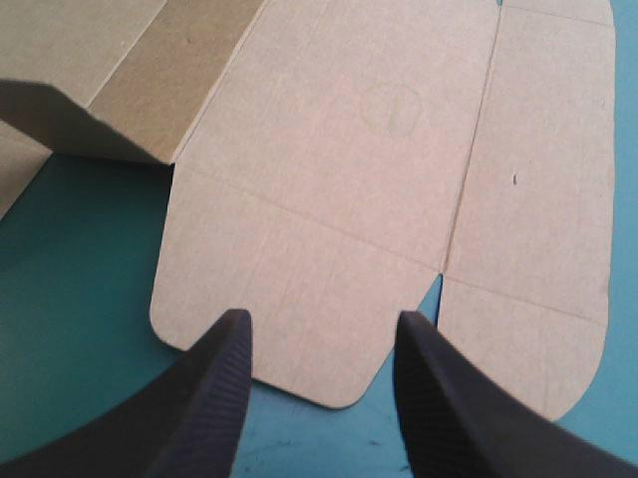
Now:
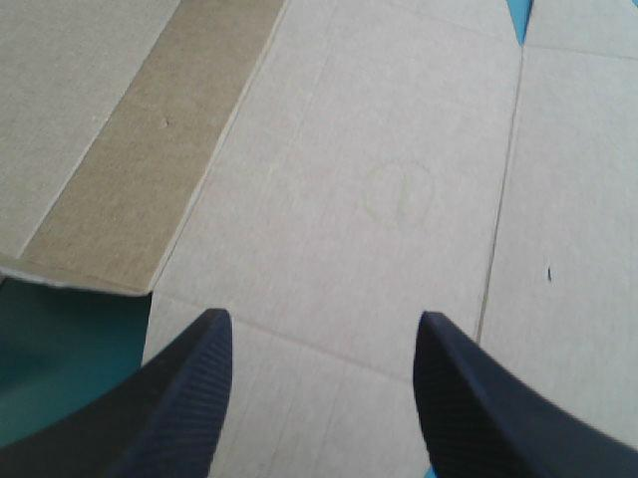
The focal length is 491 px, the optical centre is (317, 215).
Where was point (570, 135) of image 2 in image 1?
[537, 77]
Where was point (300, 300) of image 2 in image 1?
[304, 184]
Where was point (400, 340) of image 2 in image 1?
[388, 220]
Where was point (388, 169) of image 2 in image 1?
[383, 90]
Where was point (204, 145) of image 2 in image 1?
[221, 55]
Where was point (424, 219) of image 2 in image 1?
[412, 131]
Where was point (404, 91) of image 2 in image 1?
[399, 29]
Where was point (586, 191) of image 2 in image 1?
[547, 121]
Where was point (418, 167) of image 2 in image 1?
[408, 90]
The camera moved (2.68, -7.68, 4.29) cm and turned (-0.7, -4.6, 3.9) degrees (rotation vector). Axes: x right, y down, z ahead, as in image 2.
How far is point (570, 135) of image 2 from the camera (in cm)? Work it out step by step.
Same point in image 1: (537, 77)
Lens distortion: small
With the camera's turn undone = (537, 77) rotated by (0.7, 4.6, -3.9) degrees = (576, 48)
Parallax in y = 48 - 135 = -87 px
Pixels from centre = 48 - 215 = -167 px
Depth = (focal length · move down - pixels from centre · move ahead) / parallax = (491 · (-7.68) - (-167) · 4.29) / (-87) = (-3770.88 - (-716.43)) / (-87) = -3054.45 / (-87) = 35.1 cm
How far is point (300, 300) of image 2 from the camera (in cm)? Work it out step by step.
Same point in image 1: (304, 184)
Lens distortion: small
With the camera's turn undone = (304, 184) rotated by (0.7, 4.6, -3.9) degrees = (341, 178)
Parallax in y = 178 - 300 = -122 px
Pixels from centre = 178 - 215 = -37 px
Depth = (focal length · move down - pixels from centre · move ahead) / parallax = (491 · (-7.68) - (-37) · 4.29) / (-122) = (-3770.88 - (-158.73)) / (-122) = -3612.15 / (-122) = 29.6 cm
